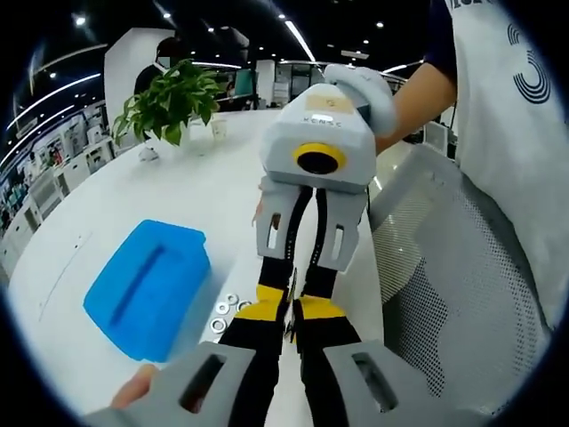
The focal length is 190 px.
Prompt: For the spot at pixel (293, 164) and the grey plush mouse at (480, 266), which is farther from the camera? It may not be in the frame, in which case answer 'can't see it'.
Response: can't see it

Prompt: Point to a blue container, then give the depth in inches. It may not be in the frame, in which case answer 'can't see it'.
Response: (146, 286), 7.4 in

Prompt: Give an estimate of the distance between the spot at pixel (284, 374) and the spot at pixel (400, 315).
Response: The direct distance between the spot at pixel (284, 374) and the spot at pixel (400, 315) works out to 6.7 in.

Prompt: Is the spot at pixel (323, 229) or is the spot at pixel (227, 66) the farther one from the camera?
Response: Of the two, the spot at pixel (323, 229) and the spot at pixel (227, 66), the farther is the spot at pixel (227, 66).

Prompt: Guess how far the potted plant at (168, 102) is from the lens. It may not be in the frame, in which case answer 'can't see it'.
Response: The distance between the lens and the potted plant at (168, 102) is 14.1 in.

